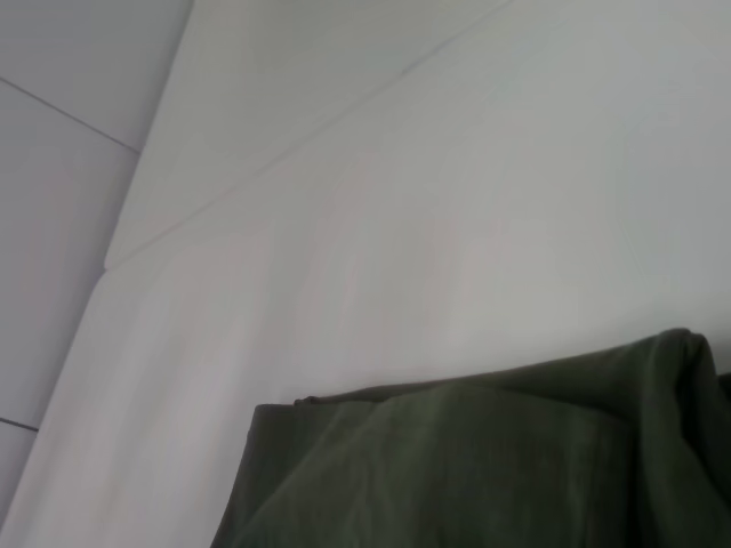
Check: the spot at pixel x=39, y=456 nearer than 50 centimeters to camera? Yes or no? no
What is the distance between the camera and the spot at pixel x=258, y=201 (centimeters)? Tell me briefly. Along the camera's viewing axis, the spot at pixel x=258, y=201 is 56.1 centimeters out.
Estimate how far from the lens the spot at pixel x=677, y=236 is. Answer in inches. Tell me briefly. The spot at pixel x=677, y=236 has a depth from the camera of 9.8 inches.
